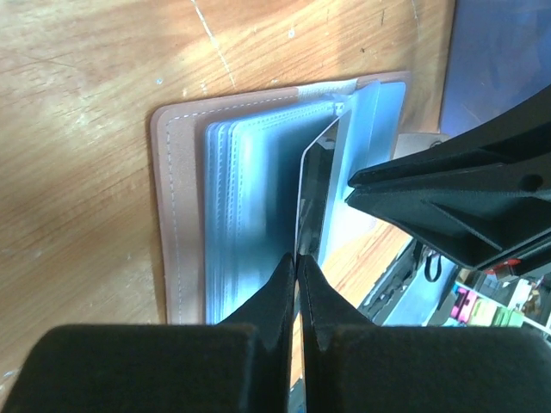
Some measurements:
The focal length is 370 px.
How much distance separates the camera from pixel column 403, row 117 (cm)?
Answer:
Roughly 23.3 centimetres.
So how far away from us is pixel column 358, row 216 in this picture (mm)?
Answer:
231 millimetres or so.
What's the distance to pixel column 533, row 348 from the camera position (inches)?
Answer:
Maybe 1.2 inches.
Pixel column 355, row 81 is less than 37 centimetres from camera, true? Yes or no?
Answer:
Yes.
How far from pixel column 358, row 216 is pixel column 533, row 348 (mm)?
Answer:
The distance is about 202 millimetres.
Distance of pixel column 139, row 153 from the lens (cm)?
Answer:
About 10.1 centimetres.
